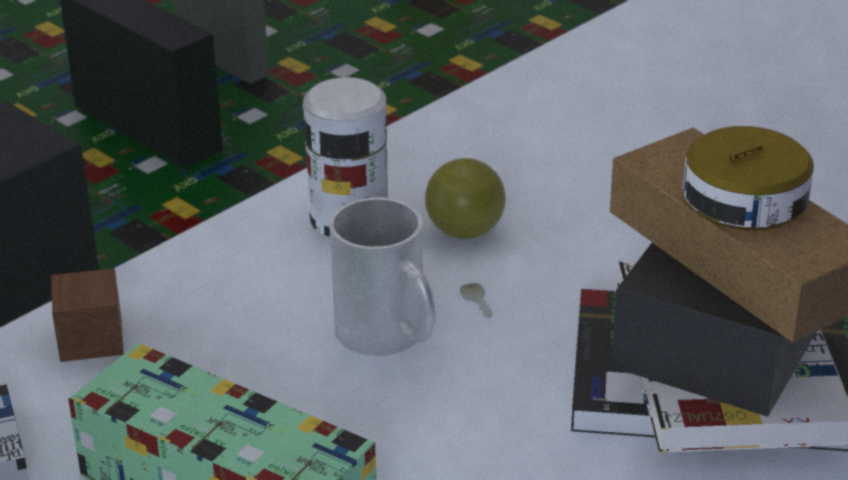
Q1. which of the ball near [465, 198] and the box near [734, 261] does the camera see from farther away
[1] the box
[2] the ball
A1. 2

Q2. Of pixel [737, 439] and pixel [595, 209], which lies nearer to the camera?
[1] pixel [737, 439]
[2] pixel [595, 209]
A2. 1

Q3. From where this photo was taken, how far away is the block near [87, 315]?
[1] 4.1 feet
[2] 2.0 feet
A3. 1

